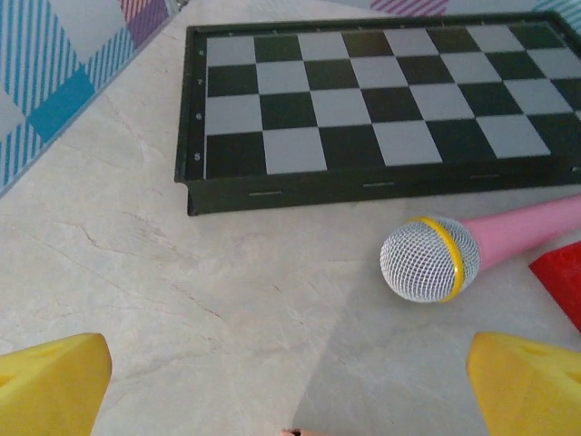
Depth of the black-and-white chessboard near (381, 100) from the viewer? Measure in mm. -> Looks like 273 mm.
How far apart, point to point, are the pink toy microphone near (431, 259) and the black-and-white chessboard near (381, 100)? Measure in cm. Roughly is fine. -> Straight line: 14 cm.
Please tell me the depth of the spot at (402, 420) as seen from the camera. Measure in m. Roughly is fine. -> The spot at (402, 420) sits about 0.19 m away.
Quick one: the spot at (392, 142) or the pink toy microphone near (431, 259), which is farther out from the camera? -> The spot at (392, 142) is farther.
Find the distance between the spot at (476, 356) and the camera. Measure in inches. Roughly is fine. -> Its depth is about 4 in.
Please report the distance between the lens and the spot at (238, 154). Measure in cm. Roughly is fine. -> Roughly 24 cm.
